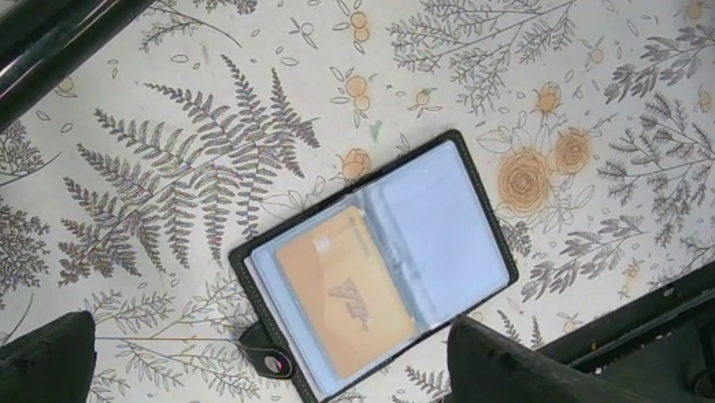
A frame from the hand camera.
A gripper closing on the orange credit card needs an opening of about 2.1 inches.
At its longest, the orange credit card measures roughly 3.3 inches.
